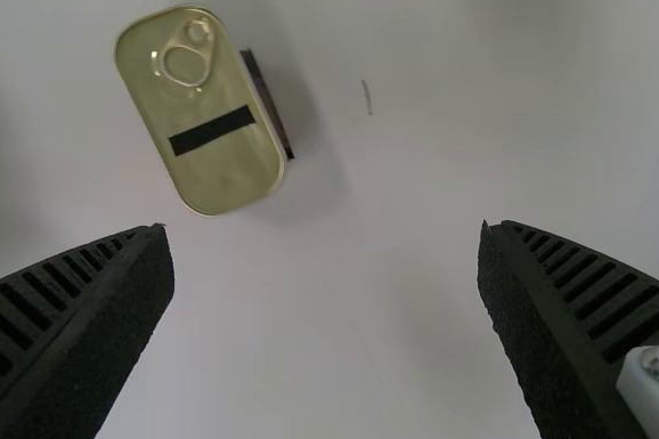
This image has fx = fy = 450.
| depth of the gold tin | 22.0 centimeters |
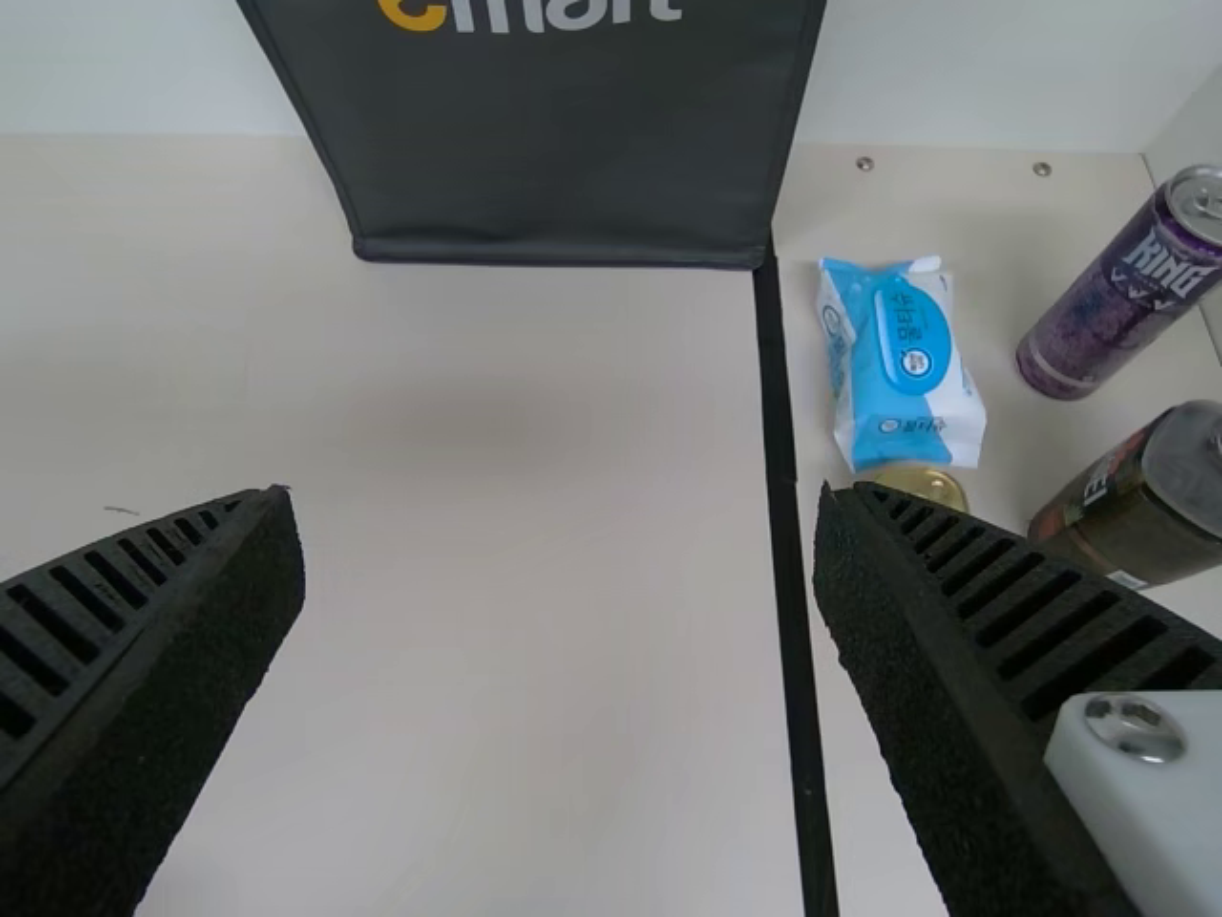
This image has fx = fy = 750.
| depth of the tin located at 927,476 | 43.4 centimeters |
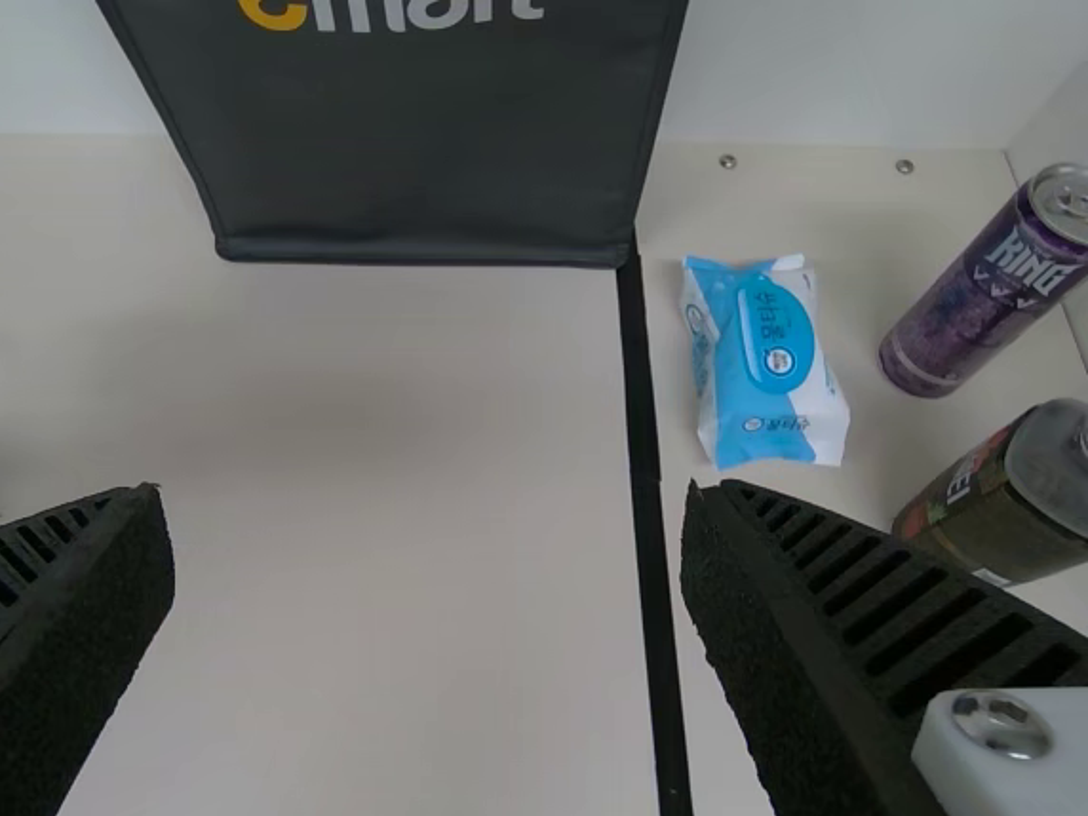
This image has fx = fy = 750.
| depth of the dark cylindrical container located at 1001,514 | 35.4 centimeters |
